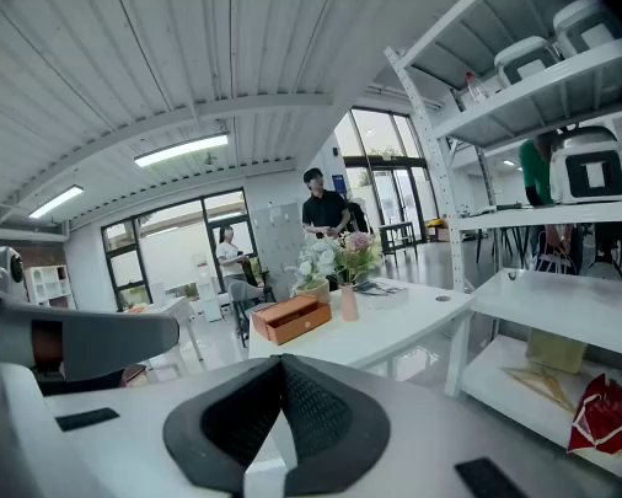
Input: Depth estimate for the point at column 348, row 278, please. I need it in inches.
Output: 24.4 in
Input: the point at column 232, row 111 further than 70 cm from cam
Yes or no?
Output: yes
